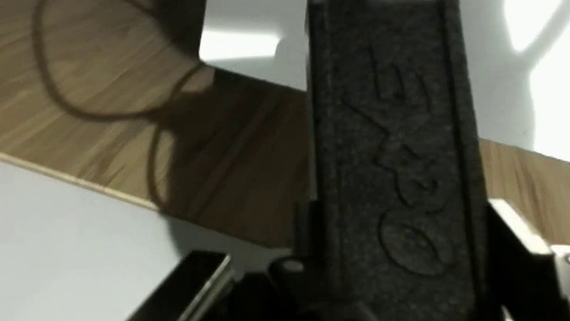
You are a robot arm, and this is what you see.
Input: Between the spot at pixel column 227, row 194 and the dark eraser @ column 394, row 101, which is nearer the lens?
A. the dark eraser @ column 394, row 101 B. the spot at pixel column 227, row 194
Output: A
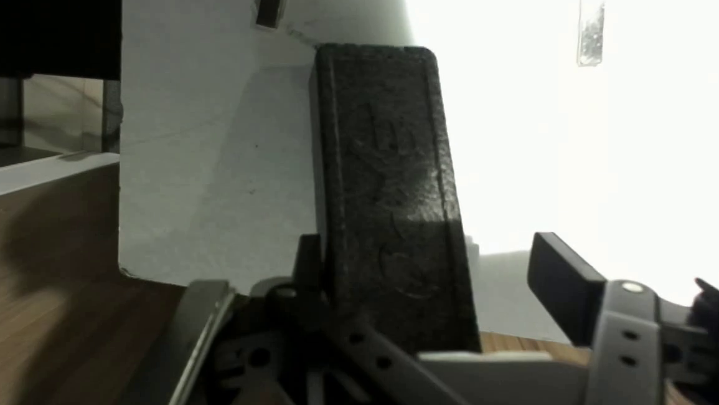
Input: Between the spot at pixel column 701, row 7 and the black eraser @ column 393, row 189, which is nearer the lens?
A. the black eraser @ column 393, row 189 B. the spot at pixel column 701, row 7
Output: A
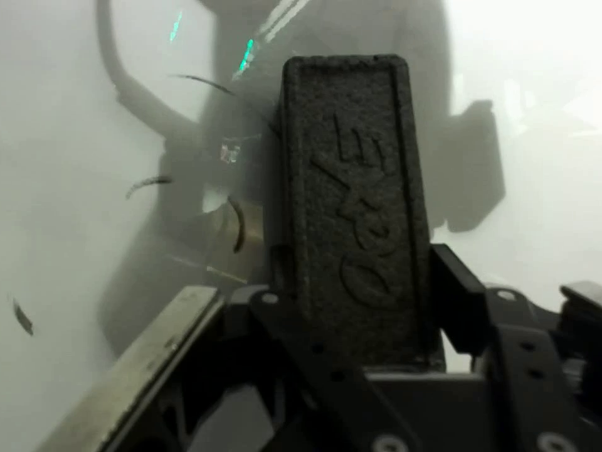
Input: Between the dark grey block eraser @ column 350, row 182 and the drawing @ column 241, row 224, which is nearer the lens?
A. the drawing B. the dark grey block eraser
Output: B
